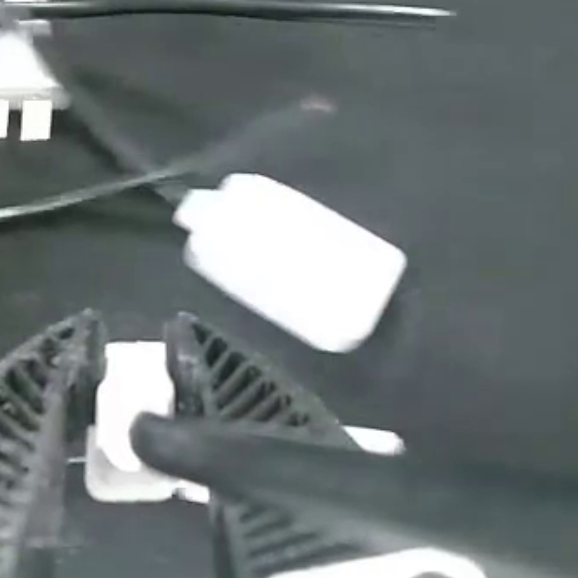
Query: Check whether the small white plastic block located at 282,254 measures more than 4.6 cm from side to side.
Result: no
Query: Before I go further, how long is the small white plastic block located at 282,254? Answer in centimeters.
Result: I'd put the small white plastic block located at 282,254 at 6.2 cm.
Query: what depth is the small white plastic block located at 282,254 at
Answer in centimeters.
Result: Roughly 20.7 cm.
